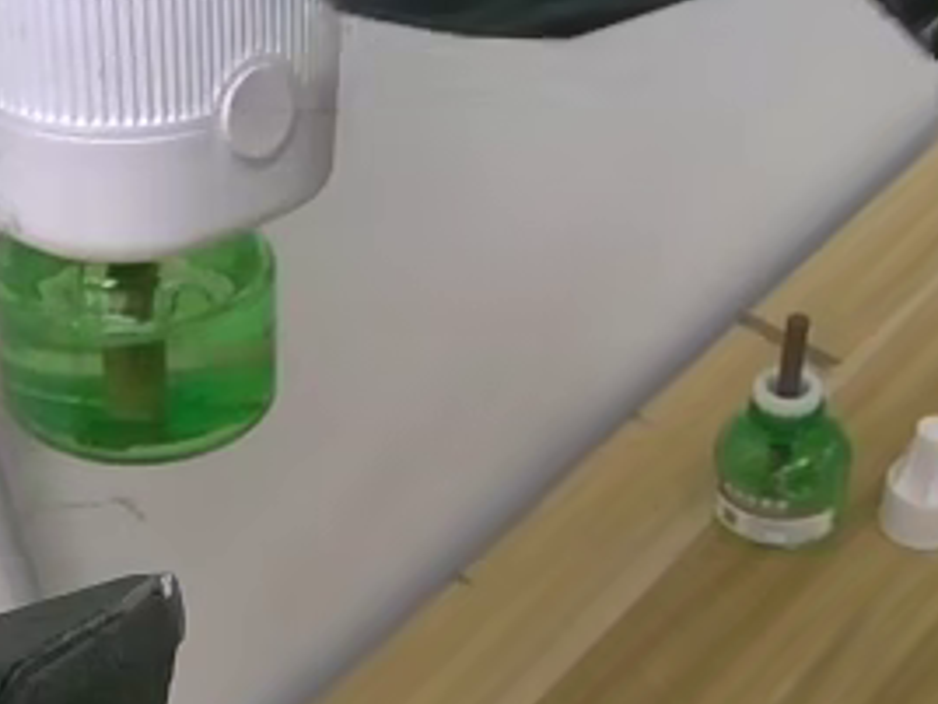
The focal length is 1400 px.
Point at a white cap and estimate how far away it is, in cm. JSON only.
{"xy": [925, 485], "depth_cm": 42.5}
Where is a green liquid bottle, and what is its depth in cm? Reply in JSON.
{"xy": [131, 348], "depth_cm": 20.0}
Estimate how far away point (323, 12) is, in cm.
18.0
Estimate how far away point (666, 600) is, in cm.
42.7
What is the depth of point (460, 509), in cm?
44.6
